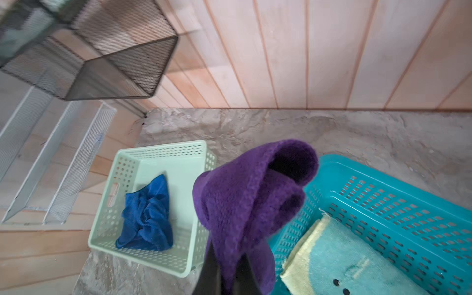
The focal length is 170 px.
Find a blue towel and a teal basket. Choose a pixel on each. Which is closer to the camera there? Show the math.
Blue towel: pixel (146, 232), depth ≈ 39.1 cm
Teal basket: pixel (417, 228), depth ≈ 22.3 cm
Comparison: 22.3 < 39.1
Closer to the camera: teal basket
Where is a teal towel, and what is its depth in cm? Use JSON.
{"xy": [333, 263], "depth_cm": 25.4}
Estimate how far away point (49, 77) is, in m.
0.37
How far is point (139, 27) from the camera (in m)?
0.32
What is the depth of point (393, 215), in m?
0.23
